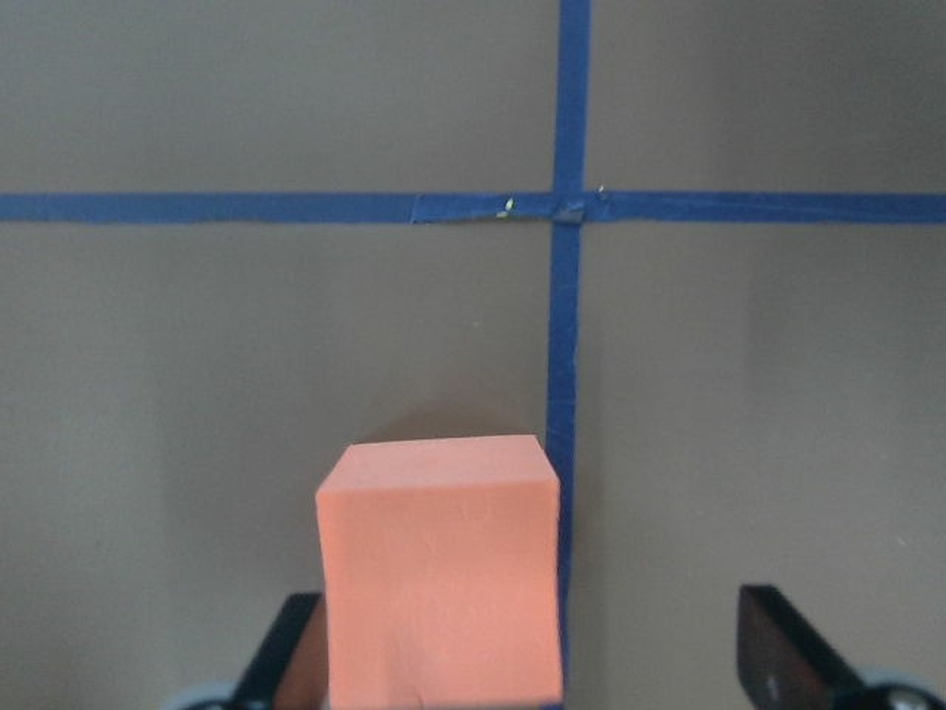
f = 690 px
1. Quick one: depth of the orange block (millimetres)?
170 millimetres
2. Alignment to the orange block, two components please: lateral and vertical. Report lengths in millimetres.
left 21 millimetres and up 14 millimetres
